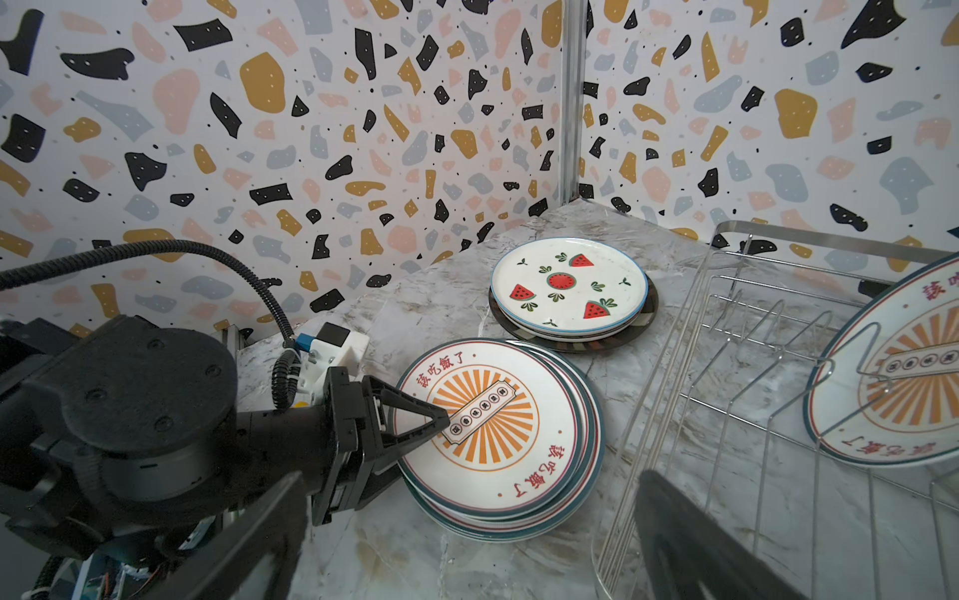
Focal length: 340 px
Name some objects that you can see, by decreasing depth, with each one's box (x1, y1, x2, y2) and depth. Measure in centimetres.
- dark brown plate: [488, 276, 658, 353], 40.7 cm
- metal wire dish rack: [591, 222, 959, 600], 33.2 cm

